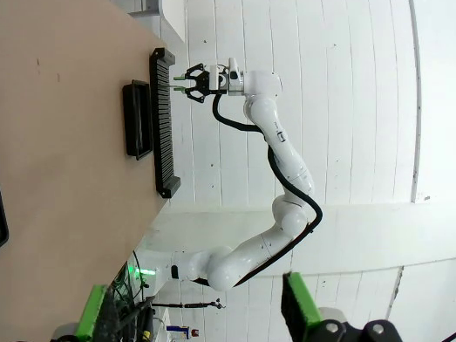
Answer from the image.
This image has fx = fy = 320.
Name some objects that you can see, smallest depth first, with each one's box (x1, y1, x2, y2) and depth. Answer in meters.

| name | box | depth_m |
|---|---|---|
| black plastic tray | [123, 80, 153, 160] | 0.744 |
| black slotted rack | [150, 48, 180, 198] | 1.038 |

